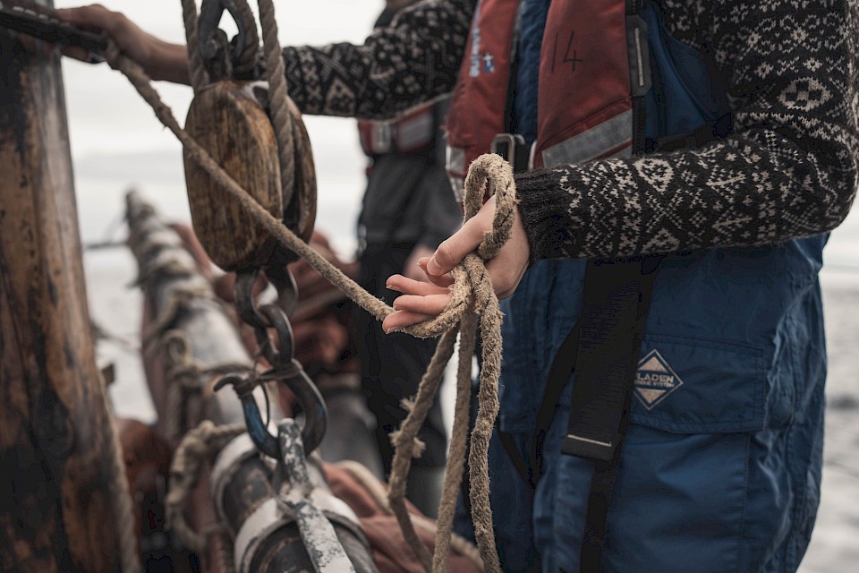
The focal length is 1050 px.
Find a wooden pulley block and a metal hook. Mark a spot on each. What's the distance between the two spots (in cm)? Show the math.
Wooden pulley block: at (249, 168), depth ≈ 115.6 cm
Metal hook: at (303, 400), depth ≈ 123.9 cm
Offset in the image plane ≈ 27.0 cm
Depth offset = 123.9 - 115.6 = 8.3 cm
Total distance = √(offset in the image plane² + depth offset²) = √(27.0² + 8.3²) = 28.2 cm
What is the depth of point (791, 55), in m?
0.975
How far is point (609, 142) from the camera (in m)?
1.115
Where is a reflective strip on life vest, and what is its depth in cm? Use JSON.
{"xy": [594, 142], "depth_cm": 112.5}
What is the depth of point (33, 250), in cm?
130.5
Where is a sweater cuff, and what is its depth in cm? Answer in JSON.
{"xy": [546, 214], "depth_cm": 97.7}
